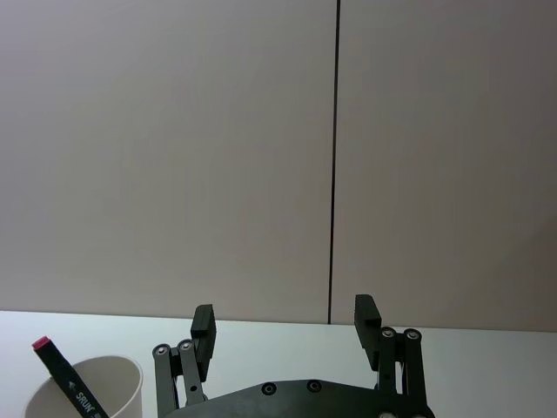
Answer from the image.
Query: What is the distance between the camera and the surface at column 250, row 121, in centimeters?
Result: ~46.7 cm.
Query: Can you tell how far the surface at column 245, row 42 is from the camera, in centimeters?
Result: ~43.8 cm.
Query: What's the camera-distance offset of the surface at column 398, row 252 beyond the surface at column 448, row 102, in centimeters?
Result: ~6.9 cm.
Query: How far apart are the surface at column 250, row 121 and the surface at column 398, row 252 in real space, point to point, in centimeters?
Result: ~28.4 cm.
